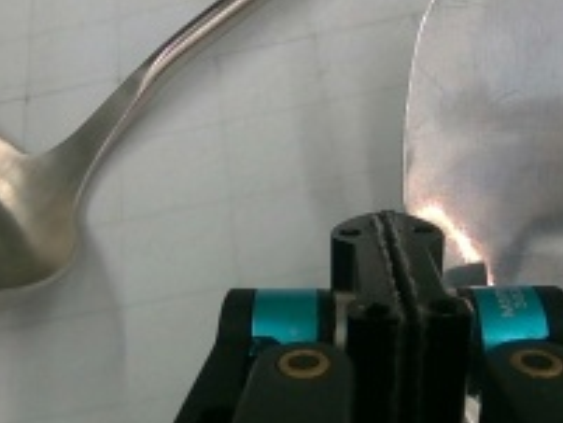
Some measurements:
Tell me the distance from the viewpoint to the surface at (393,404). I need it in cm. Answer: The surface at (393,404) sits 7.6cm from the camera.
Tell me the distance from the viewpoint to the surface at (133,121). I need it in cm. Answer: The surface at (133,121) sits 14.3cm from the camera.
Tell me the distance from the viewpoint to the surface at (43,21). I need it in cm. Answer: The surface at (43,21) sits 16.5cm from the camera.
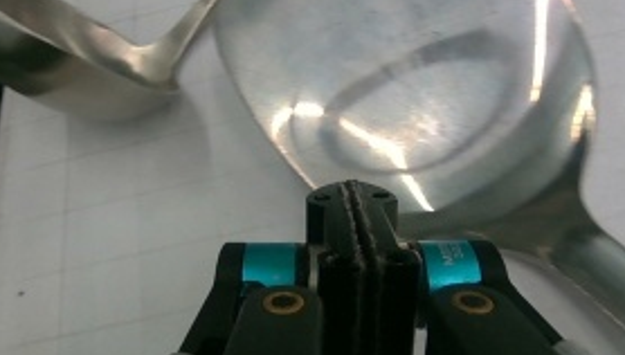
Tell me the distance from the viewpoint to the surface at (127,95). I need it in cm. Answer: The surface at (127,95) sits 12.8cm from the camera.
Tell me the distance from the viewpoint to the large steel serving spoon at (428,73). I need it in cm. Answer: The large steel serving spoon at (428,73) sits 15.4cm from the camera.
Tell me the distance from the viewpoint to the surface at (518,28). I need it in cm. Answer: The surface at (518,28) sits 15.8cm from the camera.
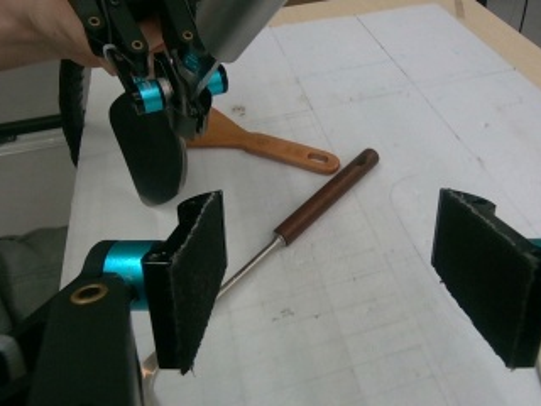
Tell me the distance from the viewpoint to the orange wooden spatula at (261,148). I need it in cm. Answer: The orange wooden spatula at (261,148) sits 35.5cm from the camera.
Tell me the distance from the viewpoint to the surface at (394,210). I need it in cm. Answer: The surface at (394,210) sits 30.6cm from the camera.
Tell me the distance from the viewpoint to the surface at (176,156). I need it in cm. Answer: The surface at (176,156) sits 27.9cm from the camera.
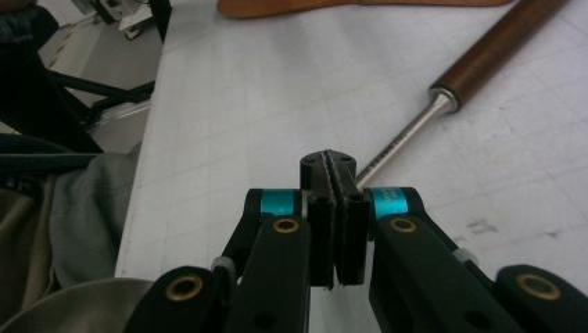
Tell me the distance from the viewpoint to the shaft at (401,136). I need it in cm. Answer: The shaft at (401,136) sits 13.0cm from the camera.
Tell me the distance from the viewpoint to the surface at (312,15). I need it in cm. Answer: The surface at (312,15) sits 22.1cm from the camera.
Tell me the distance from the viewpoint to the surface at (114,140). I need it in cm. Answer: The surface at (114,140) sits 132.1cm from the camera.
